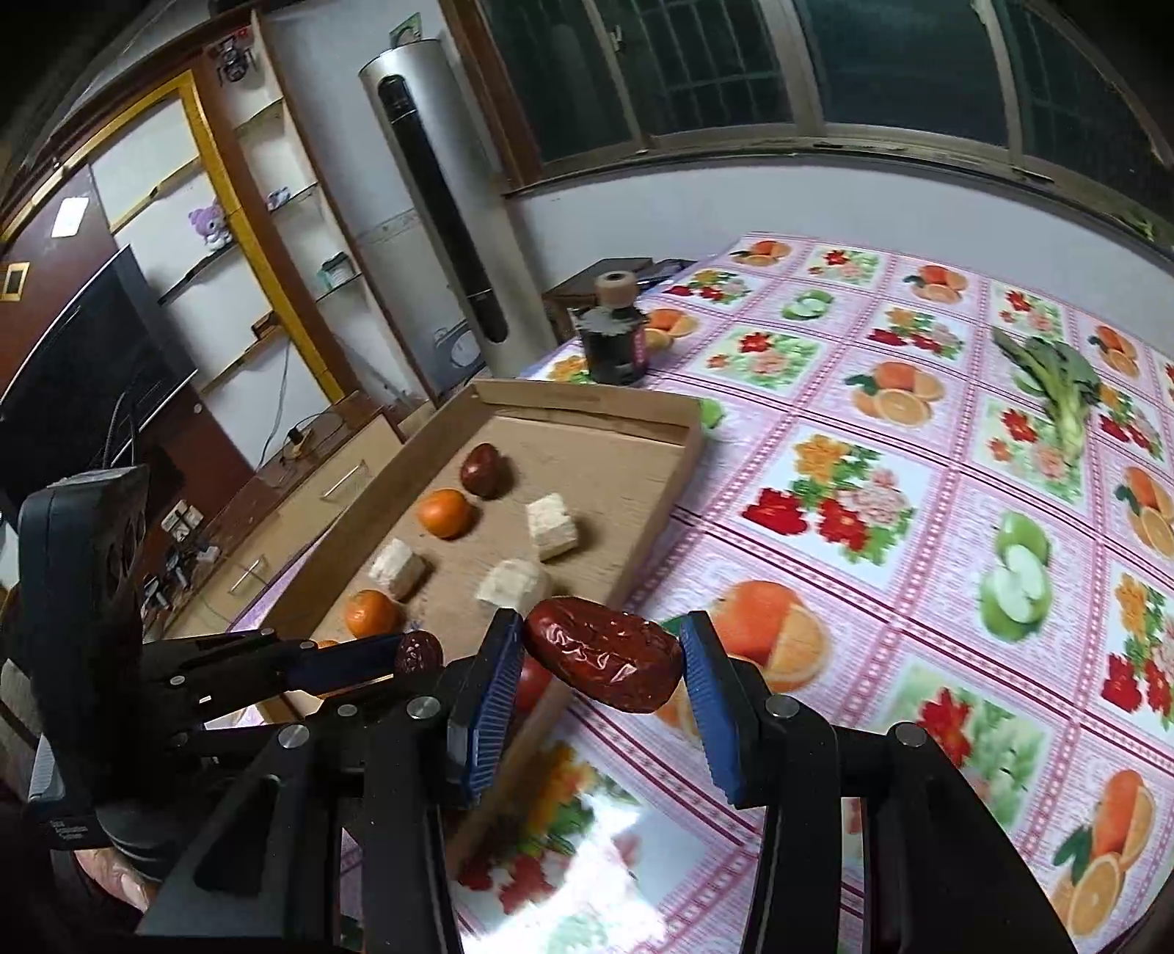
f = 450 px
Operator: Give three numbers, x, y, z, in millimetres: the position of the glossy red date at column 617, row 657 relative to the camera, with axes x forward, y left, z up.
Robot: 107, -5, -38
